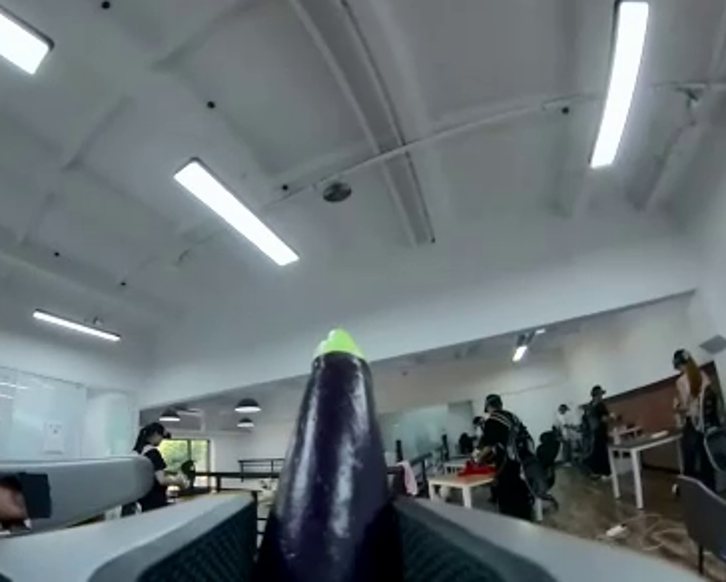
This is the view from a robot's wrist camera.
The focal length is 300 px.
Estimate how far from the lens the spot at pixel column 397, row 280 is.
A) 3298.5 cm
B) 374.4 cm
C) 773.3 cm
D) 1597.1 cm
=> B
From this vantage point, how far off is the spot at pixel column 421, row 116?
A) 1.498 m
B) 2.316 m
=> B
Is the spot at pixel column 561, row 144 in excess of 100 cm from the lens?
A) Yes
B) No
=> A
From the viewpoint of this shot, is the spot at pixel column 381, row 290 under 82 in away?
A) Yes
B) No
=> B
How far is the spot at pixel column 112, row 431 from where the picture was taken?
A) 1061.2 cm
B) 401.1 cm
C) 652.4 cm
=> B
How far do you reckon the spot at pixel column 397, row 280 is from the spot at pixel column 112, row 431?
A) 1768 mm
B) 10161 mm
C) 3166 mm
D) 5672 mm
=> D
